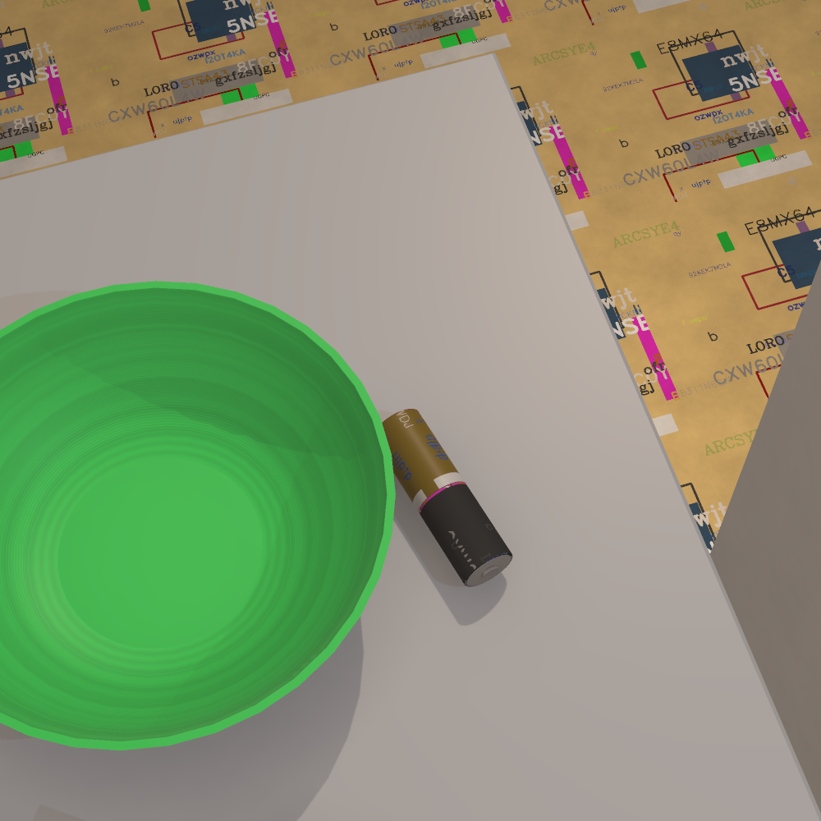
> Depth to the battery at x=444, y=500, please. (in centimetres)
Around 60.0 centimeters
> What's the depth of the spot at pixel x=98, y=702 in this frame? (in centimetres)
Around 56.9 centimeters
> Depth of the spot at pixel x=137, y=341 from the viewer? (in centimetres)
Around 62.3 centimeters
> For this image, determine the depth of the bowl at x=177, y=512. (in centimetres)
Around 61.9 centimeters
> Is the spot at pixel x=279, y=274 nearer to the camera than the spot at pixel x=381, y=528, or the other way round?
The spot at pixel x=381, y=528
> What distance is the spot at pixel x=324, y=438 from the camera at? (in centimetres)
Around 60.7 centimeters
> For this image, is the spot at pixel x=389, y=609 less than 100 centimeters away from the camera? Answer yes or no.
Yes
